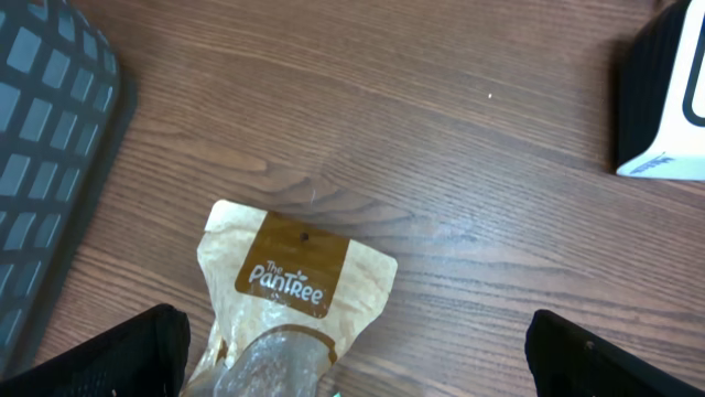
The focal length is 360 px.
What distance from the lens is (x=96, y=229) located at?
310mm

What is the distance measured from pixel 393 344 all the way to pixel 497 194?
149mm

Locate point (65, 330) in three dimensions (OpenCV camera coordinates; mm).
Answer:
(-245, 111, 300)

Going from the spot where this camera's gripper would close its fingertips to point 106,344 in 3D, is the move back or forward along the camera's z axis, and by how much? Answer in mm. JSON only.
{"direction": "back", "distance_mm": 25}

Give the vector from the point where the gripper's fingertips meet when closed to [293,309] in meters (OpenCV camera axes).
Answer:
(-0.041, 0.042, 0.152)

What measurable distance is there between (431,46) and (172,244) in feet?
0.931

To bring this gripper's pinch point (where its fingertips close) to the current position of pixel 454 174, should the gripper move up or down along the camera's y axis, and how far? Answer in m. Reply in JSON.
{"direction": "up", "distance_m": 0.055}

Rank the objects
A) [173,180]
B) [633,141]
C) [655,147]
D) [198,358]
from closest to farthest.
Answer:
[655,147] → [633,141] → [198,358] → [173,180]

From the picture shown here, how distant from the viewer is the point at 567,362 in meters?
0.078

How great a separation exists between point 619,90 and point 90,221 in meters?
0.466

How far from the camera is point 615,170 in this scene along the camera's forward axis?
0.294 metres

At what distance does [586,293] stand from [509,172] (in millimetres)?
114

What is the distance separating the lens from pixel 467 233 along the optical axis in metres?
0.295

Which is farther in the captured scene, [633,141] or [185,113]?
[185,113]

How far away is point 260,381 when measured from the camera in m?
0.235

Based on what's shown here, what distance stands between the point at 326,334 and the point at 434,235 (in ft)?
0.384

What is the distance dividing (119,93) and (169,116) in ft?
0.138

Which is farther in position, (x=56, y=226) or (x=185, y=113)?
(x=185, y=113)

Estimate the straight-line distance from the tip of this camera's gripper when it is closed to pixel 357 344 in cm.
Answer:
21.0

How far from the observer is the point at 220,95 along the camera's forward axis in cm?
32.0

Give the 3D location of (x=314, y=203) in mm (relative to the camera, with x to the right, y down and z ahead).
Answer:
(-33, 3, 304)

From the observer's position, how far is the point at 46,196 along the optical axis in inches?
9.61

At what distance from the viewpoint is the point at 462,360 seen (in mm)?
283

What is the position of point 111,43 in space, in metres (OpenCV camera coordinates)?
(-0.227, -0.146, 0.332)

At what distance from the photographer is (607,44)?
30.9 centimetres

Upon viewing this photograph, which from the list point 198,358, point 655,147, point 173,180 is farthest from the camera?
point 173,180
